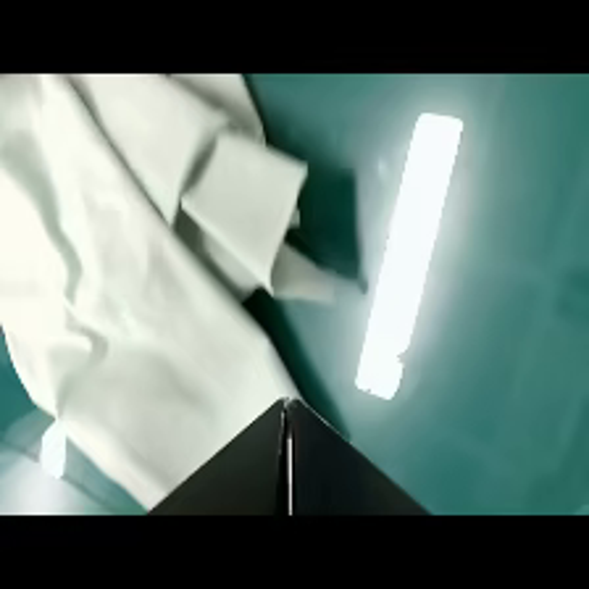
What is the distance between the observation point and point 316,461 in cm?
12.6

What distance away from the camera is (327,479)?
11.7 cm

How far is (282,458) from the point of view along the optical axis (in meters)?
0.131

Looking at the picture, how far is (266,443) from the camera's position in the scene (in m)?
0.136

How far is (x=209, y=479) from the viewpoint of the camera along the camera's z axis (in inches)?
4.58

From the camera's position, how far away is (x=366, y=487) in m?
0.112

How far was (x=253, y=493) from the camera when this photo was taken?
111 millimetres
